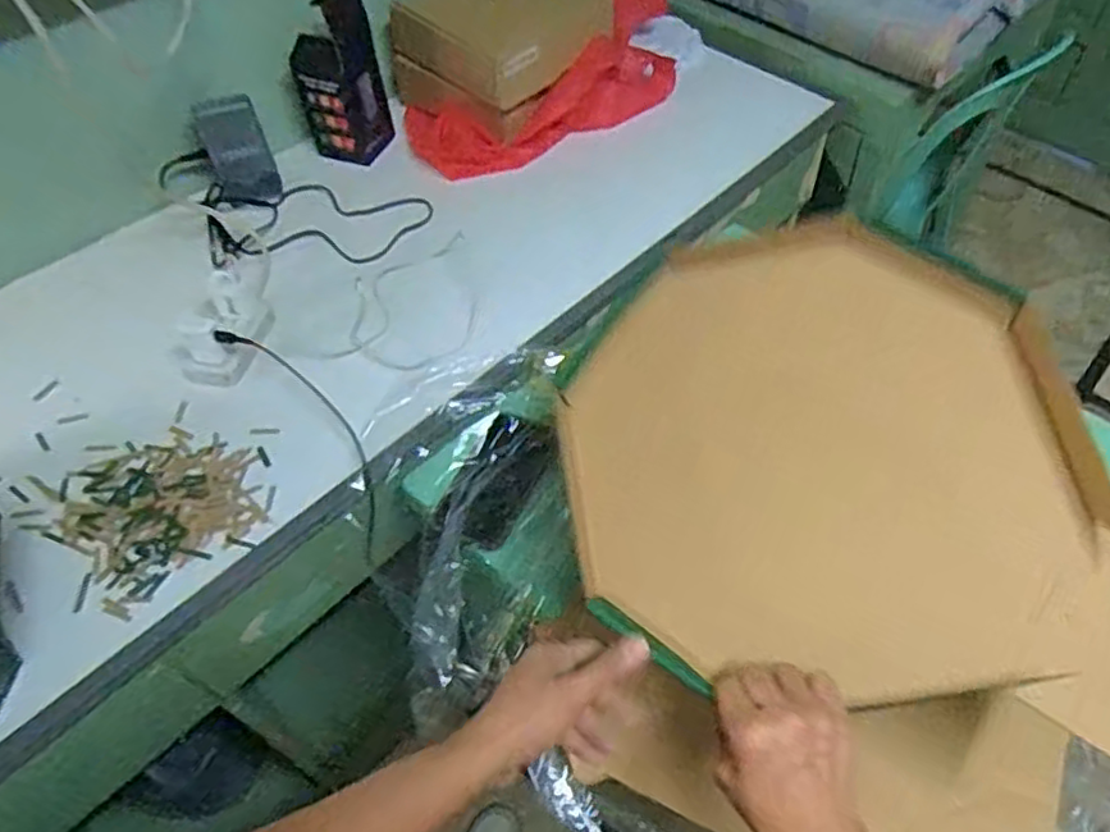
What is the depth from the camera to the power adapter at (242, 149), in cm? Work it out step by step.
Opposite edges: (214, 98), (257, 204)
True size parallel to the image plane ~ 15.5 cm
Apparent size = sqrt((257 - 214)**2 + (204 - 98)**2) = 114 px
Focal length ~ 760 px
Depth = focal length * true size / apparent size = 760 * 15.5 / 114 = 103.3 cm
